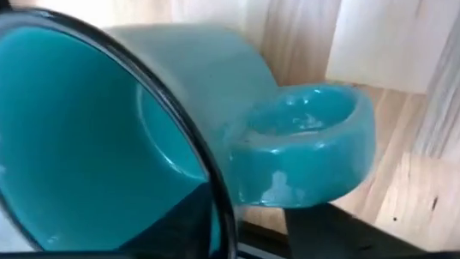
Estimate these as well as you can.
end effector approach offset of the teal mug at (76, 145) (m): 0.039
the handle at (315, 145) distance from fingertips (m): 0.042
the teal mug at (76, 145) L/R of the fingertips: left
